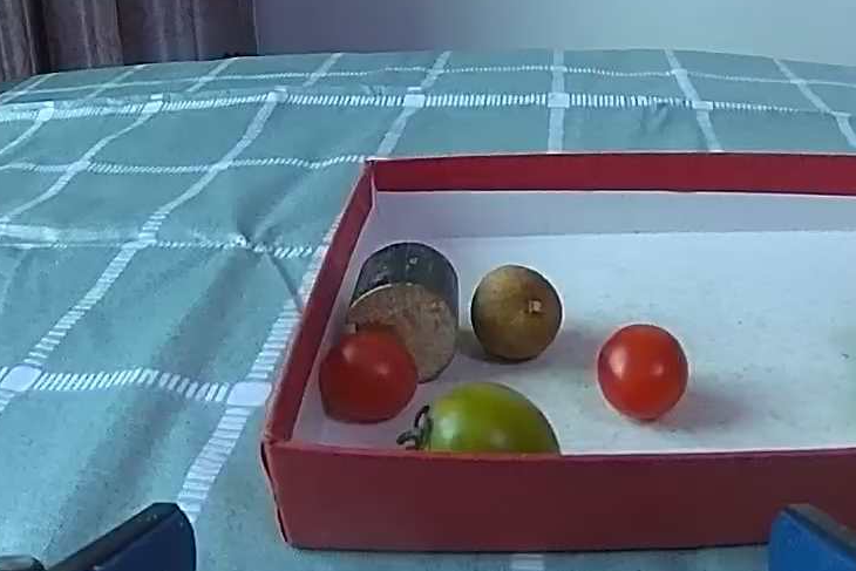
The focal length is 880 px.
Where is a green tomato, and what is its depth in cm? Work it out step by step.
Pixel: (480, 416)
Edges: (416, 417), (544, 417)
Size in pixels = 544 - 416 = 128 px
Actual size ≈ 3.1 cm
Distance from the camera = focal length · actual size / size in pixels = 880 · 3.1 / 128 = 21.3 cm
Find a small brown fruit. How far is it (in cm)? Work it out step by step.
Pixel: (511, 305)
Edges: (516, 265), (516, 361)
Size in pixels = 361 - 265 = 96 px
Actual size ≈ 3.0 cm
Distance from the camera = focal length · actual size / size in pixels = 880 · 3.0 / 96 = 27.5 cm
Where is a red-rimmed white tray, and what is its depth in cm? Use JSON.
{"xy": [766, 263], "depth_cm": 33.6}
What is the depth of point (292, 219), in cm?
38.8
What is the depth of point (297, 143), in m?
0.48
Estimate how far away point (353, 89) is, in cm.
55.2
